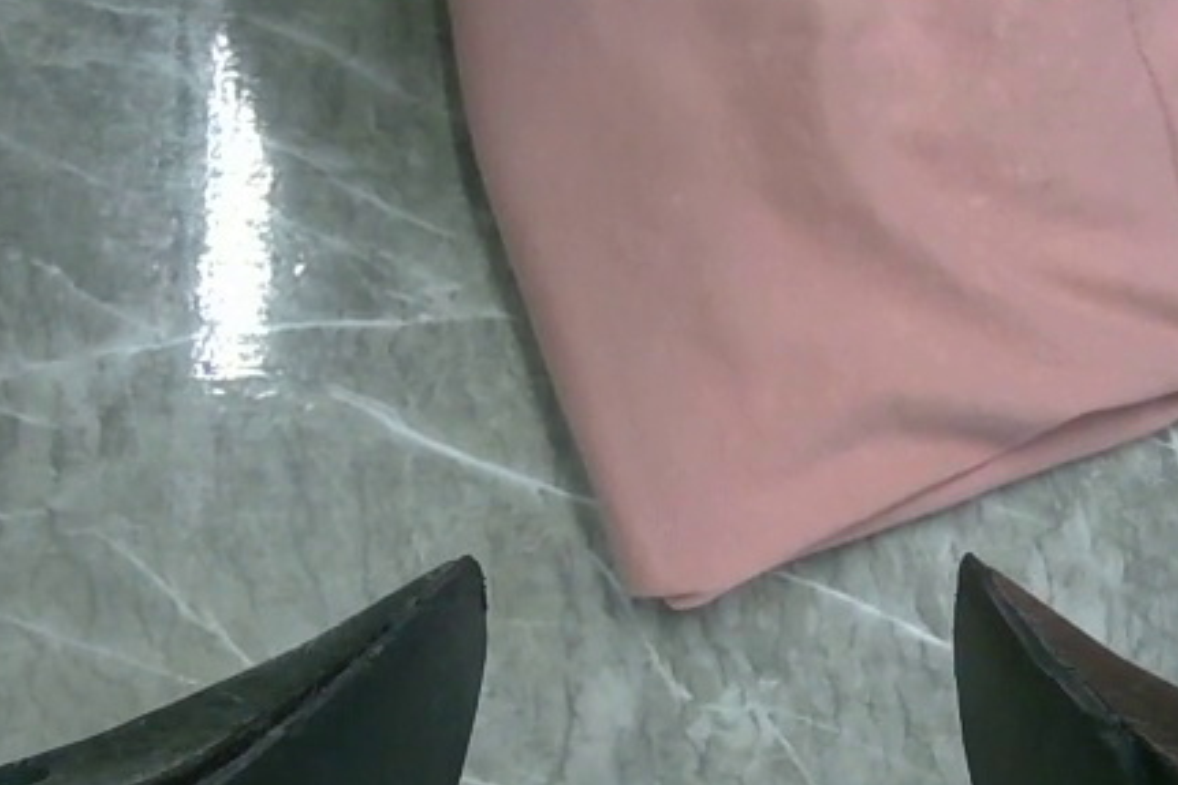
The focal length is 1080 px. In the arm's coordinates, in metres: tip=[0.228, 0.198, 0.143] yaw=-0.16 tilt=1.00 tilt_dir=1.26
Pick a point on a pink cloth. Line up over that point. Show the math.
Pink cloth: pixel (938, 149)
Where the gripper would land: (622, 582)
Offset right in the image ~ 0.081 m
Offset up in the image ~ 0.114 m
Image right, in the arm's axes = (cos(yaw), sin(yaw)) = (cos(-0.16), sin(-0.16)) = (0.987, -0.159)
Image up, in the arm's axes = (-sin(yaw), cos(yaw)) = (0.159, 0.987)
Move = offset right * image right + offset up * image up = 0.081 * (0.987, -0.159) + 0.114 * (0.159, 0.987) = (0.098, 0.100) m
Target = tip + move = (0.228, 0.198) + (0.098, 0.100) = (0.326, 0.298) m
Distance to move = sqrt(0.098**2 + 0.100**2) = 0.140 m
Lined up to begin with (within 0.02 m)? 0.140 >= 0.02, so no
